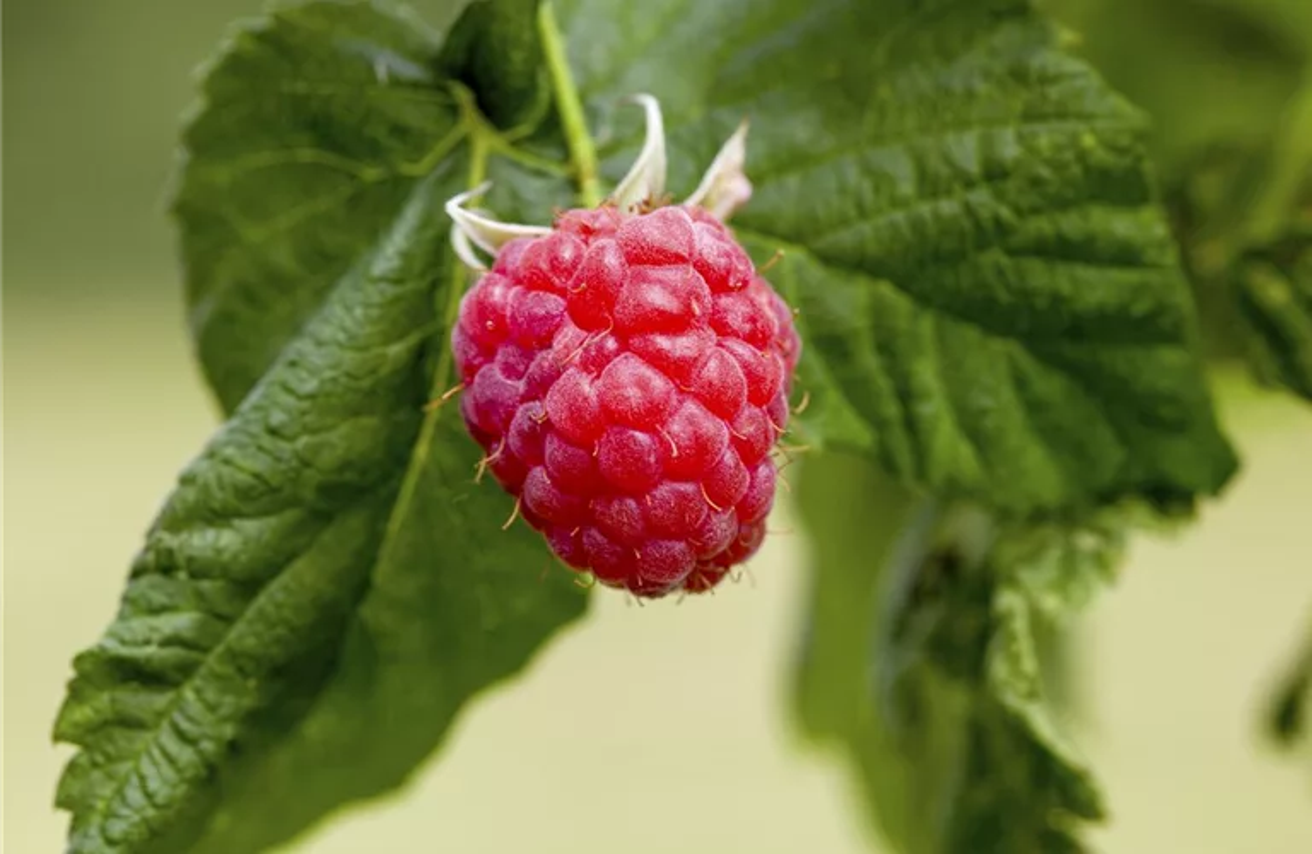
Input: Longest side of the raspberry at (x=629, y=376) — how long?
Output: 27 mm
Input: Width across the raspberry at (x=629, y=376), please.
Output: 19 mm
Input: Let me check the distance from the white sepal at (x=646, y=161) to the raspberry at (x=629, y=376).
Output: 19 mm
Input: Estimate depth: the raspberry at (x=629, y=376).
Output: 123 mm
